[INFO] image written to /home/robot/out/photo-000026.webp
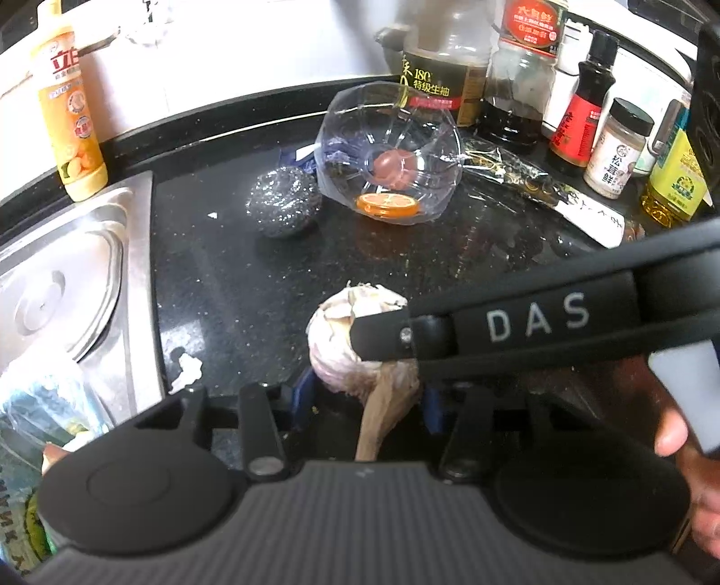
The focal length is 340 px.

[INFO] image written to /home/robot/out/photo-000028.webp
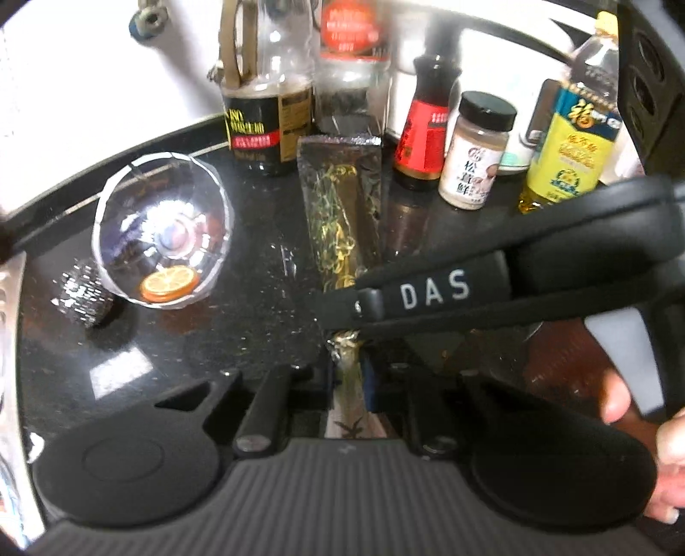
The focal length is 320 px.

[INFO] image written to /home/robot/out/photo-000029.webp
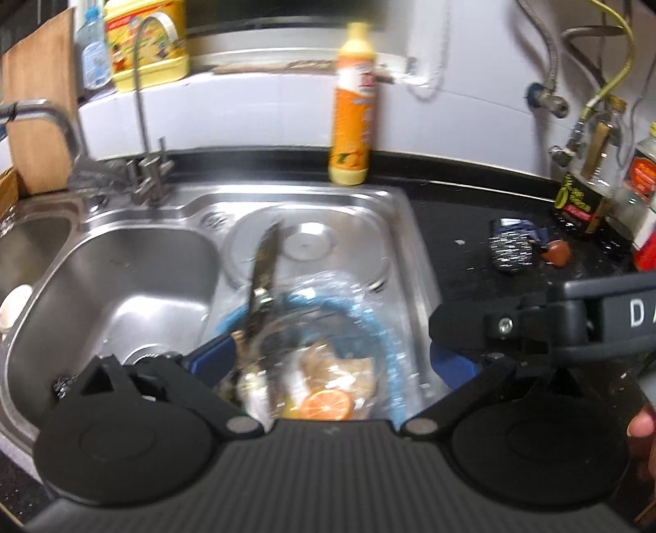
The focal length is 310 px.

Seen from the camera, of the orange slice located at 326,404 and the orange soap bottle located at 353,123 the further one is the orange soap bottle.
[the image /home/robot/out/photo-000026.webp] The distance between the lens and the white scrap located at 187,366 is 6.7 inches.
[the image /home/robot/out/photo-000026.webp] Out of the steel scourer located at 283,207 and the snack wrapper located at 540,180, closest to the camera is the steel scourer.
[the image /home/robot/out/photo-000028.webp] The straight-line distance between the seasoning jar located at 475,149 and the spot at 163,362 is 12.5 inches.
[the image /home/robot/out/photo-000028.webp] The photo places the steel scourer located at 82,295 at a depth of 7.0 inches.
